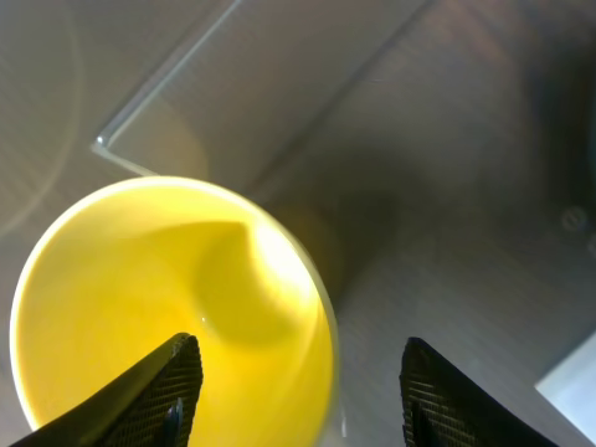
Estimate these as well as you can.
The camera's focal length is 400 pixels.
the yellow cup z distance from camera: 152mm
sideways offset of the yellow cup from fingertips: left by 41mm
